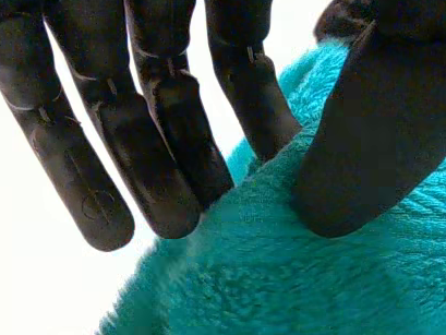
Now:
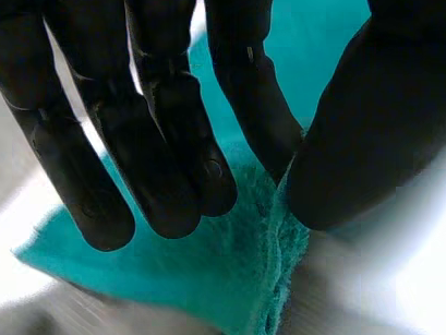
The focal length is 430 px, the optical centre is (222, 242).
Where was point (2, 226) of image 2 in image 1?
out of view
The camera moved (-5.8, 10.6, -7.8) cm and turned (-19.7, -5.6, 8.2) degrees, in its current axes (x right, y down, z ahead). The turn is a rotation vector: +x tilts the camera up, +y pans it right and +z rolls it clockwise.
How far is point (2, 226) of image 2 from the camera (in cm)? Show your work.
Same point in image 1: out of view, so can't triangulate
Depth by eye: about 56.2 cm
